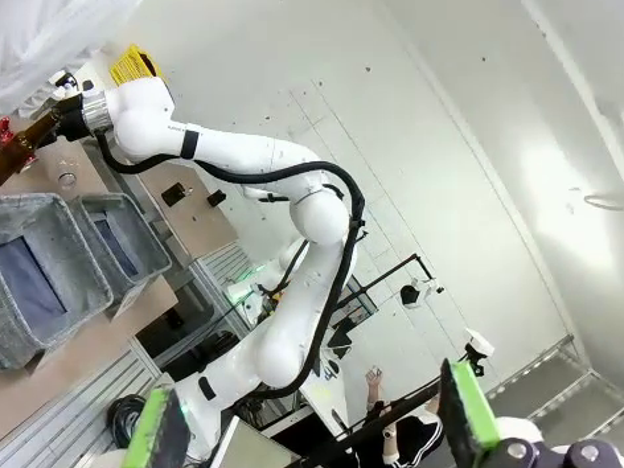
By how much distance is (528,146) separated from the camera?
9.033 feet

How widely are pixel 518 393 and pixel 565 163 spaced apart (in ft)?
6.61

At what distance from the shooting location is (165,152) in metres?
0.84

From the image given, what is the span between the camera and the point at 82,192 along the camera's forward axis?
1.10 metres

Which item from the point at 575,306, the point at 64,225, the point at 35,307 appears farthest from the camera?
the point at 575,306

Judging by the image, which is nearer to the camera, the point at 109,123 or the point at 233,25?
the point at 109,123

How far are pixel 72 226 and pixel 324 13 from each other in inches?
122.08

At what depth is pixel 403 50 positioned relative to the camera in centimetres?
337.7

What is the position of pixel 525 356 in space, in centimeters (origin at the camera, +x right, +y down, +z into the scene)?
(176.8, 98.3, 359.5)

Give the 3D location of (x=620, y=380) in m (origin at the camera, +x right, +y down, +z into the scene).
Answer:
(2.286, 1.033, 2.899)

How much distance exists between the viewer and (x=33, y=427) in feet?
2.23

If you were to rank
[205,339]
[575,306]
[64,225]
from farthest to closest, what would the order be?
[575,306], [205,339], [64,225]

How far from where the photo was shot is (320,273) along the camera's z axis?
38.91 inches

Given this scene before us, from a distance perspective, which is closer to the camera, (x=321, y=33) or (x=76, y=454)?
(x=76, y=454)

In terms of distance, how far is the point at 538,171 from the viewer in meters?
2.79

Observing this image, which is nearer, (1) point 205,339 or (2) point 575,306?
(1) point 205,339

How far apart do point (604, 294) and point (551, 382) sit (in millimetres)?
1063

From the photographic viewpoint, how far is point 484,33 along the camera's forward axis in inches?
95.92

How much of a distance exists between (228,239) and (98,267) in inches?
80.79

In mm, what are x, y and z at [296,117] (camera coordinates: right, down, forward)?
(-106, -859, 3446)

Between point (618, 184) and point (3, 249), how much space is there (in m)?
2.46

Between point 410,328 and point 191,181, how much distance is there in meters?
1.95

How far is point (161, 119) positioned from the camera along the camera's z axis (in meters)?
0.82
